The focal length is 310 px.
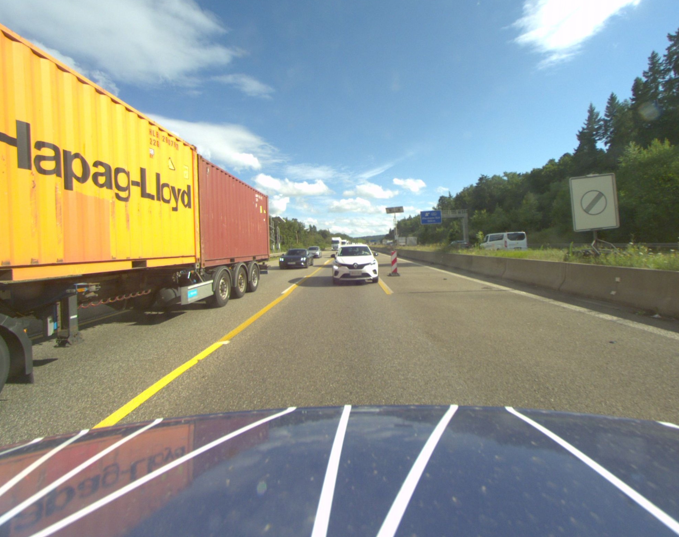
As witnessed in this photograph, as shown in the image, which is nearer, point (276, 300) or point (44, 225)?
point (44, 225)

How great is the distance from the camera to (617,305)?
6959mm

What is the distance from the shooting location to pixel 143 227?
17.3 ft

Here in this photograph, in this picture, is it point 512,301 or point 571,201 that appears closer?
point 512,301

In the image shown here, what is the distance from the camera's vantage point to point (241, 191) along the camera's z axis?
993cm

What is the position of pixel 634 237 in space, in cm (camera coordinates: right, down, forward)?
(2892, -302, 2977)

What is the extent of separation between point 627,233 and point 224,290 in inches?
1537

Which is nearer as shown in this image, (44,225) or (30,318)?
(44,225)

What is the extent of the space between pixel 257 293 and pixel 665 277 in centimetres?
1108

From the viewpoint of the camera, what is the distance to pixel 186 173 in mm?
6585

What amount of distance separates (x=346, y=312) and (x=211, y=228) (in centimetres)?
393

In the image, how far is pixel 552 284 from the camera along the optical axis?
936 centimetres

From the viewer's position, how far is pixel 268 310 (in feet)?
27.8

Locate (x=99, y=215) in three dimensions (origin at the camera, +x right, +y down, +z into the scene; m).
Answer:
(-3.29, -0.74, 4.38)

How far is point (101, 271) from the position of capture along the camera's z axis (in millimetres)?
4452

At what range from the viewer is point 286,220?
51.5 meters

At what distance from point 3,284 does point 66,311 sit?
4.33 ft

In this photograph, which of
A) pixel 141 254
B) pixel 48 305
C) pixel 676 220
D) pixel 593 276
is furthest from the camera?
pixel 676 220

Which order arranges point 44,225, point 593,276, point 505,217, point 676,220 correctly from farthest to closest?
1. point 505,217
2. point 676,220
3. point 593,276
4. point 44,225

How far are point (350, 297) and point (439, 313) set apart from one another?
339 cm

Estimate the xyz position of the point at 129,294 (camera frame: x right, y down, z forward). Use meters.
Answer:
(-4.19, 0.49, 6.47)

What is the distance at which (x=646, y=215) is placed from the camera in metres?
27.5

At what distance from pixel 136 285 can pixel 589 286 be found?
10.8 metres
